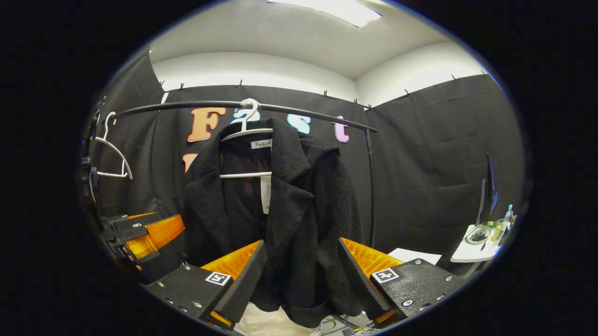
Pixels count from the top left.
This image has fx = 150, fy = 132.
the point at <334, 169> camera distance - 24.1 centimetres
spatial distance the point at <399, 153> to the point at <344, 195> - 131.1 centimetres
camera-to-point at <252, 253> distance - 11.3 centimetres
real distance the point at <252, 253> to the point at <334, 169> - 18.4 centimetres
